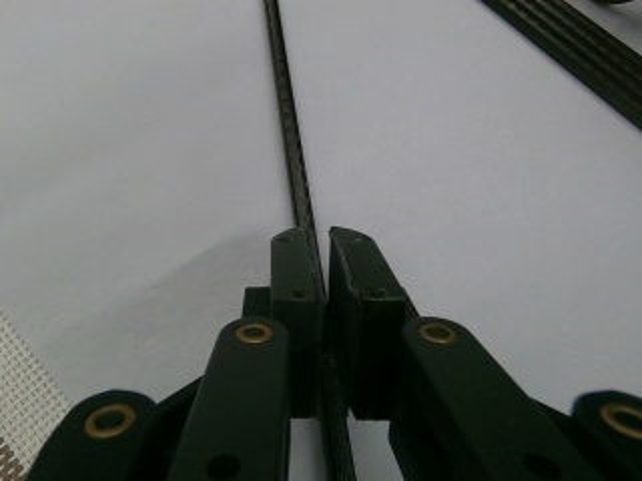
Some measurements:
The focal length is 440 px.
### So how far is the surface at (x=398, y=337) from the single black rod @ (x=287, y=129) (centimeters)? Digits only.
7.5

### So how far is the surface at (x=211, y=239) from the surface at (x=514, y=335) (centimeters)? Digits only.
8.4

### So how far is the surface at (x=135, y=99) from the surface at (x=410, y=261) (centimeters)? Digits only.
9.2

